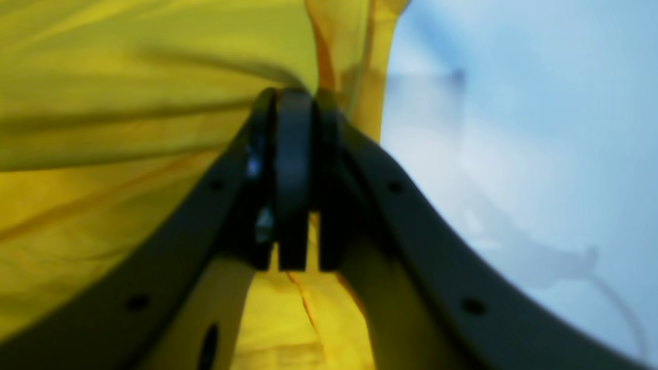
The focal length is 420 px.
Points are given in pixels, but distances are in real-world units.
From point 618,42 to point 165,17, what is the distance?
0.167 meters

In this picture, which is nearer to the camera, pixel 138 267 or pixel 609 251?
pixel 138 267

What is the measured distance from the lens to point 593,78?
16.3 centimetres

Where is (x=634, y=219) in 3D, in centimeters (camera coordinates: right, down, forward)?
(12.9, 1.4, 18.6)

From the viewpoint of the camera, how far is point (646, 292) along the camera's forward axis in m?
0.199

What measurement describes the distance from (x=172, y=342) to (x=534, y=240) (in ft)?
0.571

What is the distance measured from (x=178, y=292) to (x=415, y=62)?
131 millimetres

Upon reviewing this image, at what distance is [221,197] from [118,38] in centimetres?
10.1

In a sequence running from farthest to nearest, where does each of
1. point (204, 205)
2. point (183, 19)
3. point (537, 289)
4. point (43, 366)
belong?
1. point (537, 289)
2. point (183, 19)
3. point (204, 205)
4. point (43, 366)

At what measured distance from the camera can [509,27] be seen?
0.156m

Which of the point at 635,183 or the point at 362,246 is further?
the point at 635,183

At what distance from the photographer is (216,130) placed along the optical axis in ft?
0.510

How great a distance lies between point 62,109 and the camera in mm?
151

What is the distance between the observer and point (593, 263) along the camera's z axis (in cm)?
19.5

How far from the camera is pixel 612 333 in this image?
0.209 meters

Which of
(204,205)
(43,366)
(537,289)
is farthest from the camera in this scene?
(537,289)

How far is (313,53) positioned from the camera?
0.473ft

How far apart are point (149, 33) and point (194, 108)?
31 mm

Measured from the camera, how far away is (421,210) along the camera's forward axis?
0.079 meters

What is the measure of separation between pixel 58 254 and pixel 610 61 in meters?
0.231

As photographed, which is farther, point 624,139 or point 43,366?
point 624,139

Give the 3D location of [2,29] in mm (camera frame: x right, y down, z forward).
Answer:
(-121, -58, 143)

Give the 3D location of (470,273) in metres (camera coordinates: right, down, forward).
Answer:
(0.022, 0.014, 0.067)
